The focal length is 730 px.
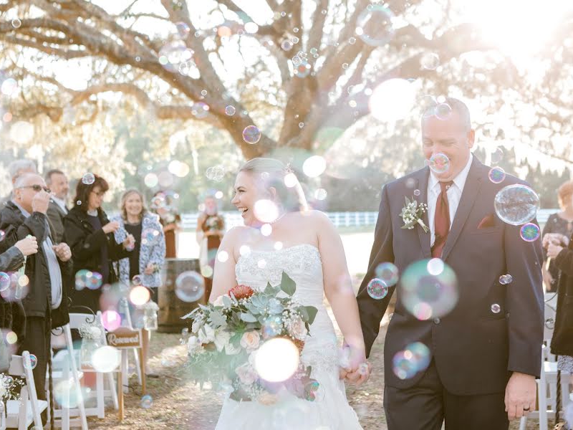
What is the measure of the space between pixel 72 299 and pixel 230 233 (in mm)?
4295

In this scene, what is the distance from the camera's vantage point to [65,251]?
21.9ft

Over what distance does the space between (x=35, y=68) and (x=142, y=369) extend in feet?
23.8

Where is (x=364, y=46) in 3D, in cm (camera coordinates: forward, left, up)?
(1231, -133, 286)

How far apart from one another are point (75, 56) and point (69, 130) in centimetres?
328

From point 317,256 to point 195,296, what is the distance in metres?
8.59

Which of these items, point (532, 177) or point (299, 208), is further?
point (532, 177)

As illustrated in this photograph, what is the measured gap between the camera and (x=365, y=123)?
17682mm

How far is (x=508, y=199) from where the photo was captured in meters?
3.40

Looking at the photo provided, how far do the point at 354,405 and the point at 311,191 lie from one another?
499 centimetres

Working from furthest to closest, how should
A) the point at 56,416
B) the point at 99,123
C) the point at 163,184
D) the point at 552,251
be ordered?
the point at 163,184 > the point at 99,123 > the point at 56,416 > the point at 552,251

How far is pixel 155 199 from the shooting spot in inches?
453

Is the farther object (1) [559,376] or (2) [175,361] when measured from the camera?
(2) [175,361]

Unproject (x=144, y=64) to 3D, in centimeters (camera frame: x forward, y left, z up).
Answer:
(1188, 233, 247)

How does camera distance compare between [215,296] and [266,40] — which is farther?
[266,40]

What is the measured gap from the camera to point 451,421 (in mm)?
3396

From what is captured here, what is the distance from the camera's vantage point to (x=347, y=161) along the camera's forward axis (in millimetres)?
48769

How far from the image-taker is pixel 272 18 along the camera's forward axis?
12806 mm

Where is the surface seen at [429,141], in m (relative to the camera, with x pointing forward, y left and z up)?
(3.36, -0.66, 0.34)

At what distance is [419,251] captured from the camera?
3.45m

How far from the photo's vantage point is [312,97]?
12632 millimetres

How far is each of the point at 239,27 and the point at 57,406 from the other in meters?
7.41

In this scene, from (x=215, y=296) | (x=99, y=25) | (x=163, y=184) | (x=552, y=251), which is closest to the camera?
(x=215, y=296)
